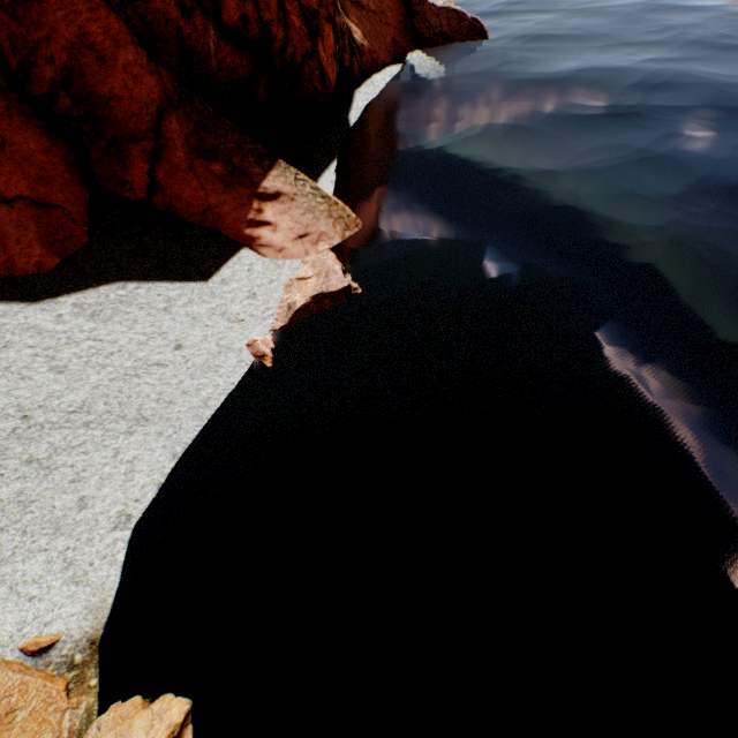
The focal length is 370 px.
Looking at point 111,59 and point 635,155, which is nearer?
point 111,59

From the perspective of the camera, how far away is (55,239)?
9016 mm

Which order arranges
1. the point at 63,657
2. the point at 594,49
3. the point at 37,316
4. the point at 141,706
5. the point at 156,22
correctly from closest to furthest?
the point at 141,706, the point at 63,657, the point at 37,316, the point at 156,22, the point at 594,49

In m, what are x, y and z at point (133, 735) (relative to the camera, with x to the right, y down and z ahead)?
(-3.11, 4.83, 4.87)

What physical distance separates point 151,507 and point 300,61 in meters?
18.6

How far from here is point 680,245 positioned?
1074 cm

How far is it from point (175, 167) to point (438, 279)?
8.29m

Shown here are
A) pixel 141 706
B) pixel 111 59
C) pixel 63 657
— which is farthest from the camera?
pixel 111 59

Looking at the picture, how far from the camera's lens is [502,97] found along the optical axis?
718 inches

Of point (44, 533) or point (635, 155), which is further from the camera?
point (635, 155)

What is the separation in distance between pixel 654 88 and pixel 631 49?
261 inches

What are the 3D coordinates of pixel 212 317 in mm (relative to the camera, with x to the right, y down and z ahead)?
(-4003, -1315, 9453)

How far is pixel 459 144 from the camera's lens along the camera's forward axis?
1541 cm

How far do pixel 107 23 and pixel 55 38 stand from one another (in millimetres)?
1368

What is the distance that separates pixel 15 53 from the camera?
9586 millimetres

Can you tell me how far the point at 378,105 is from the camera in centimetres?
1864

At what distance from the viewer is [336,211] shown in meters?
12.1

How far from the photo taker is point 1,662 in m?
5.34

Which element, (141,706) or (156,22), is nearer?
(141,706)

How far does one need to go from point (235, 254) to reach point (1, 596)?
8696 mm

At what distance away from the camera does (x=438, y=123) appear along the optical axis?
16.8 metres

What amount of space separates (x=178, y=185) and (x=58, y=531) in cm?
923

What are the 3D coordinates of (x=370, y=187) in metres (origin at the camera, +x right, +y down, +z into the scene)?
(0.06, -6.78, 13.77)
